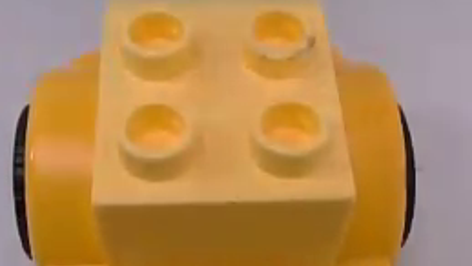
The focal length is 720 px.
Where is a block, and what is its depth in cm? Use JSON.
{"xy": [219, 148], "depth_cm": 8.9}
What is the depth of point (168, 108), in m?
0.088
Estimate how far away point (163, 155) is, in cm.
8.5
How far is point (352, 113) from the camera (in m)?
0.106
